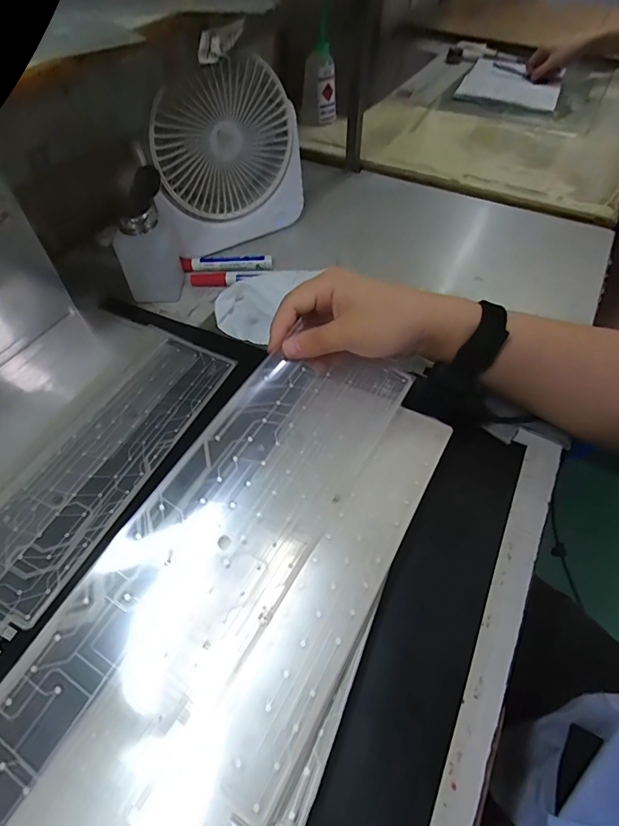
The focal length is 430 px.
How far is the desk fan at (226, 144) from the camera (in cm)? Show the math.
Edge pixels: (226, 59), (226, 249)
Real span across the view: about 22.2 cm
Apparent span = 249 - 59 = 190 px
Depth = focal length * real span / apparent span = 430 * 22.2 / 190 = 50.2 cm
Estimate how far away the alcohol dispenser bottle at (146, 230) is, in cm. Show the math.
Edge pixels: (138, 167), (173, 302)
Real span across the view: about 15.1 cm
Apparent span = sqrt((173 - 138)^2 + (302 - 167)^2) = 139 px
Depth = focal length * real span / apparent span = 430 * 15.1 / 139 = 46.7 cm
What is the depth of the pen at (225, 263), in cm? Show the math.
Edge pixels: (181, 265), (272, 262)
Real span across the view: about 11.4 cm
Apparent span = sqrt((272 - 181)^2 + (265 - 262)^2) = 91 px
Depth = focal length * real span / apparent span = 430 * 11.4 / 91 = 53.9 cm
